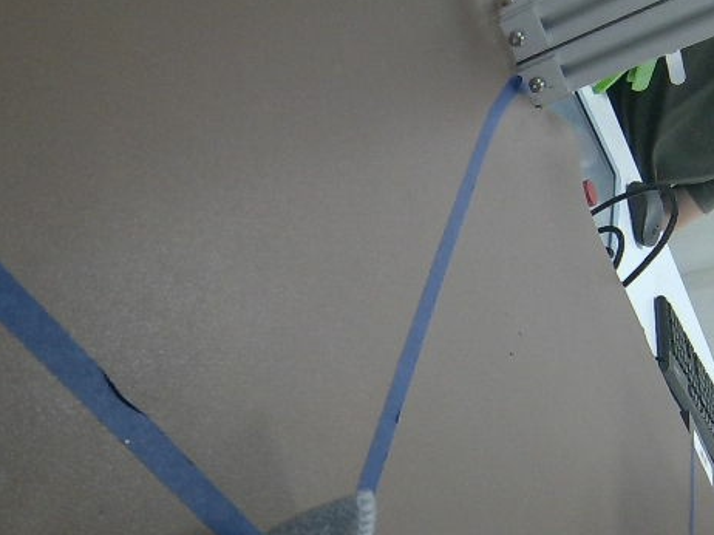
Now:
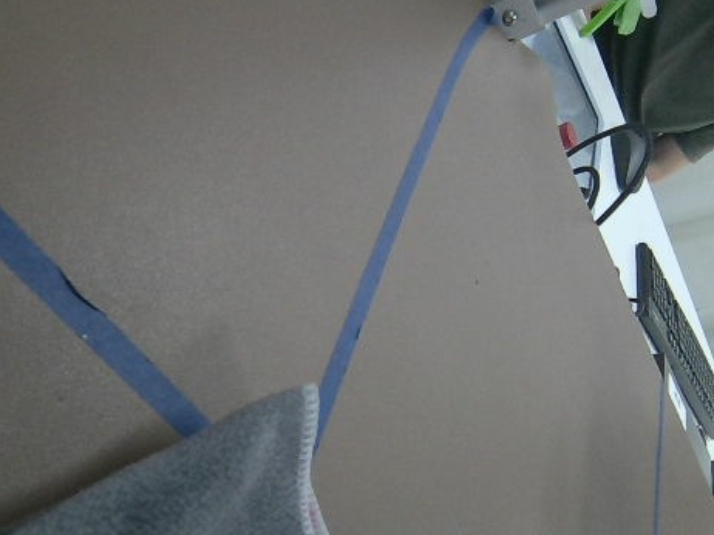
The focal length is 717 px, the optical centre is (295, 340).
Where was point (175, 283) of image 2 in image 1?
[217, 377]
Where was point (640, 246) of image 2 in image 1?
[659, 299]
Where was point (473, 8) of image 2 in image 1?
[502, 76]
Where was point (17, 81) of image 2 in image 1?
[63, 176]
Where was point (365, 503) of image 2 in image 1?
out of view
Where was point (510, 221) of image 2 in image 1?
[541, 289]
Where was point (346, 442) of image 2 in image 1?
[388, 534]
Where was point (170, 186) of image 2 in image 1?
[213, 275]
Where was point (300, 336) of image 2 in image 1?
[341, 423]
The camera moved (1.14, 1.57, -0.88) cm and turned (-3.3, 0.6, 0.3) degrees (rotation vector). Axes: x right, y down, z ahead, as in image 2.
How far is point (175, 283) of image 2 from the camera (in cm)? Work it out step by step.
Match in image 1: (217, 377)
Lens distortion: small
Corrected for the turn = (217, 377) rotated by (3.3, -0.6, -0.3) degrees = (210, 336)
Shift in y = 336 - 283 = 53 px
Pixels from centre = 336 - 340 = -4 px
Depth = (focal length × move down - pixels from centre × move ahead) / shift = (717 × 1.57 - (-4) × (-0.88)) / 53 = (1125.69 - 3.52) / 53 = 1122.17 / 53 = 21.2 cm
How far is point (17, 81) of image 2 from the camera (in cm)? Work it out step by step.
Match in image 1: (63, 176)
Lens distortion: small
Corrected for the turn = (63, 176) rotated by (3.3, -0.6, -0.3) degrees = (50, 133)
Shift in y = 133 - 81 = 52 px
Pixels from centre = 133 - 340 = -207 px
Depth = (focal length × move down - pixels from centre × move ahead) / shift = (717 × 1.57 - (-207) × (-0.88)) / 52 = (1125.69 - 182.16) / 52 = 943.53 / 52 = 18.1 cm
